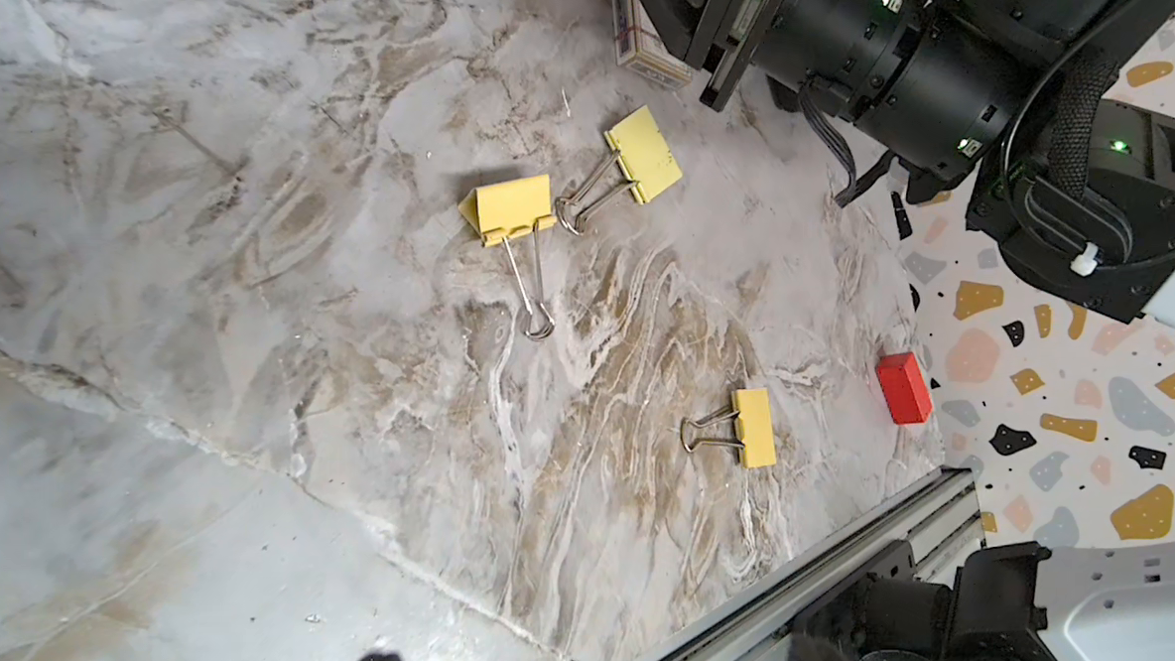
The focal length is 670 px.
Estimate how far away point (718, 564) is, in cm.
43.4
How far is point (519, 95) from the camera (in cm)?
38.2
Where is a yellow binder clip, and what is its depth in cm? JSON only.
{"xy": [754, 441], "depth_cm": 46.2}
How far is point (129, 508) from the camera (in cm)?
22.6
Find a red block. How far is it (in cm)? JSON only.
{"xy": [900, 379], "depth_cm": 63.9}
